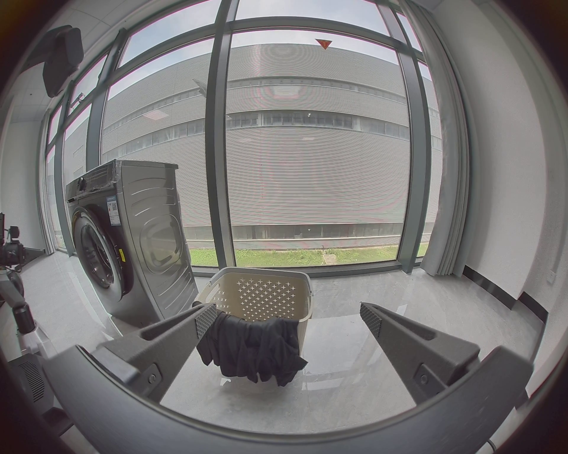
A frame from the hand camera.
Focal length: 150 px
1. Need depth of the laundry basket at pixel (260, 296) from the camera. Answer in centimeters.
The depth is 65.8 cm.
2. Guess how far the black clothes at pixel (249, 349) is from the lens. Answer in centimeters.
Estimated at 37.4 cm.
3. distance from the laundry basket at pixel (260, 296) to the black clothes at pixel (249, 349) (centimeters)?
My estimate is 28.8 cm.
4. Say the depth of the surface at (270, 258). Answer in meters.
Around 1.184 m.
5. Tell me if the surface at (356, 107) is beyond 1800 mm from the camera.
nope
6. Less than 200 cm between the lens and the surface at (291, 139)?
yep
